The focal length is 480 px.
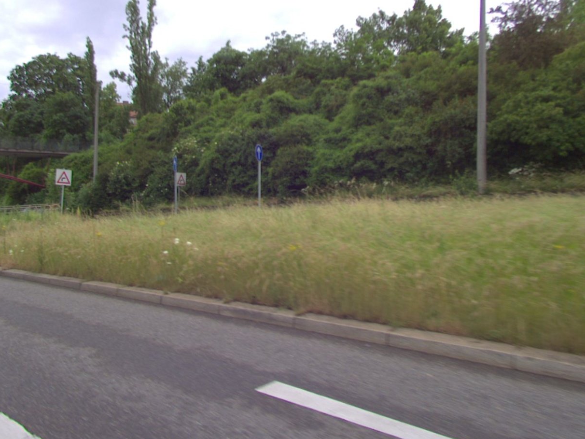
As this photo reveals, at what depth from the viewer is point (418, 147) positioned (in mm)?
24422

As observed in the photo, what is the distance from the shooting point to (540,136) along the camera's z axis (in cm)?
1923

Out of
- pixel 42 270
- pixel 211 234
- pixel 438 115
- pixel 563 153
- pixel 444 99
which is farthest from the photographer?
pixel 444 99

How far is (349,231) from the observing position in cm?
829

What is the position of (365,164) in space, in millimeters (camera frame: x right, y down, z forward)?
(3829, -2843, 25867)

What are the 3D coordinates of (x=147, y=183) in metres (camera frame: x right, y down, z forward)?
(-11.44, -2.73, 37.17)

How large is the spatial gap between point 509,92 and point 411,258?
2074 centimetres

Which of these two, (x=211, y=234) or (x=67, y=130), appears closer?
(x=211, y=234)

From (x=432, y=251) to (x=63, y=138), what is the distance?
61021 millimetres

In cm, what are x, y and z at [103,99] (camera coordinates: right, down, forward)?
(-2706, -1667, 6652)

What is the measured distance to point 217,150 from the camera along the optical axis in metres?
32.6

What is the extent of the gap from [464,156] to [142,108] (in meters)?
40.6

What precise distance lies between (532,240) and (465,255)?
89cm

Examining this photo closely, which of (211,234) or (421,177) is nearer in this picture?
(211,234)

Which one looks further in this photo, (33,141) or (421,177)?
(33,141)

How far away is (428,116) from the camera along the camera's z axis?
27.9m

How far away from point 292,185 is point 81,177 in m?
25.9

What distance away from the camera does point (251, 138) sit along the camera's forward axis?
3086cm

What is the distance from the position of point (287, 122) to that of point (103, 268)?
2600 centimetres

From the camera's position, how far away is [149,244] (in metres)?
8.81

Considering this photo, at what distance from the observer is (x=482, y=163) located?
21.0 metres

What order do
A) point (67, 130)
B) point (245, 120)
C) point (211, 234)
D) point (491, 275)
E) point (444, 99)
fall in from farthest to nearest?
1. point (67, 130)
2. point (245, 120)
3. point (444, 99)
4. point (211, 234)
5. point (491, 275)

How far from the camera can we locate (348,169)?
26587mm
